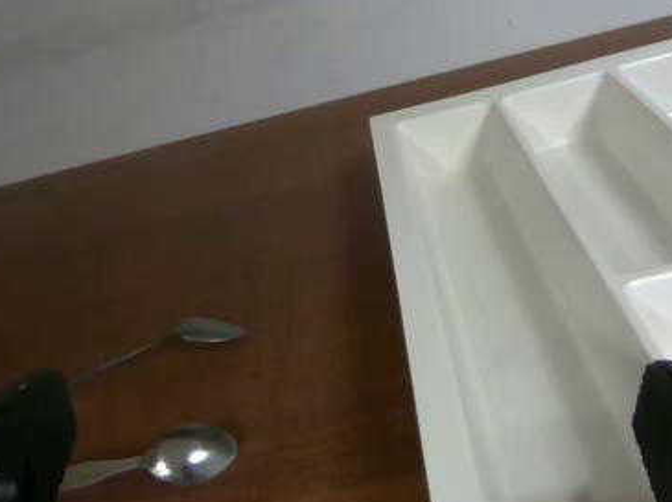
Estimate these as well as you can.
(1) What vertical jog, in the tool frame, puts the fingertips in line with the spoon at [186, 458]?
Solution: It's 17.0 cm down.
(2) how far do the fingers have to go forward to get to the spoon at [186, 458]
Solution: 12.6 cm forward.
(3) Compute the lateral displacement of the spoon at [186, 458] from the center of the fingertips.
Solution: About 8.2 cm to the left, I think.
